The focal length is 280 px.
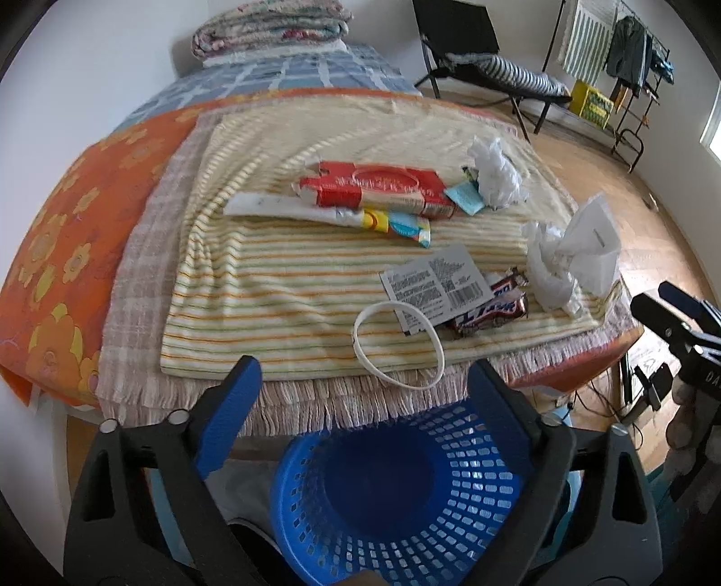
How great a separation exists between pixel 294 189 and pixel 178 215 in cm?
13.8

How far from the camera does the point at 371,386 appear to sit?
0.188 metres

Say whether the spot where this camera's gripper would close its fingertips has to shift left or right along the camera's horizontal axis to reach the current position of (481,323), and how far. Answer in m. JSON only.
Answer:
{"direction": "right", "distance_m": 0.096}

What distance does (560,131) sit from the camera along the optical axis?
156.3 cm

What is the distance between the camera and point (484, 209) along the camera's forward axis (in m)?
0.303

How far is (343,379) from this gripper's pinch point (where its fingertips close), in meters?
0.067

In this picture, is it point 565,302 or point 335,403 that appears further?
point 565,302

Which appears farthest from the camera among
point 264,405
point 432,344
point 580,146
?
point 580,146

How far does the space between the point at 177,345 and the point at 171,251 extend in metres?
0.103

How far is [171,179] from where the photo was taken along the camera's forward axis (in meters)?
0.294

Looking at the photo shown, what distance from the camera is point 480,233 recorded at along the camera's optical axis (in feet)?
0.908

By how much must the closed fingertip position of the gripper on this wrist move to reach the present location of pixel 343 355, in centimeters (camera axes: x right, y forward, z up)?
(-1.3, 6.5, -1.6)

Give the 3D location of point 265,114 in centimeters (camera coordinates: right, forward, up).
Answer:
(-16.1, 38.4, 28.6)

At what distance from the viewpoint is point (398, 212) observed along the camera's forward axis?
25.9cm

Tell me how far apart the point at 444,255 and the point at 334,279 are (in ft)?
0.332

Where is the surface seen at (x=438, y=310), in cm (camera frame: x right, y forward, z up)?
(6.1, 21.3, -2.0)

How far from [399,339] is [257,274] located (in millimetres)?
126

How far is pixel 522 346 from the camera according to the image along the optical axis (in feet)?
0.695

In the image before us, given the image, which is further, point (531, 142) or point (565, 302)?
point (531, 142)

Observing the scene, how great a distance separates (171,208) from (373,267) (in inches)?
9.77

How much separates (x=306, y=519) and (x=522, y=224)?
43.3cm

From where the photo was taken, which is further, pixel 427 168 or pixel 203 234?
pixel 427 168

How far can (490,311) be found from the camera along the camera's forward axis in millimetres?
206

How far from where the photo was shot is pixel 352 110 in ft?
1.360

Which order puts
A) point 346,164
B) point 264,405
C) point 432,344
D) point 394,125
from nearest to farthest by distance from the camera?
1. point 264,405
2. point 432,344
3. point 346,164
4. point 394,125

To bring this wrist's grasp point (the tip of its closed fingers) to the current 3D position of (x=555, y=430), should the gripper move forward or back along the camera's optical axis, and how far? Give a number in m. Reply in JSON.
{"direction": "back", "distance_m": 0.072}

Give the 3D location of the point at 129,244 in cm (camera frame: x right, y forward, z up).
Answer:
(-26.4, 23.1, 4.6)
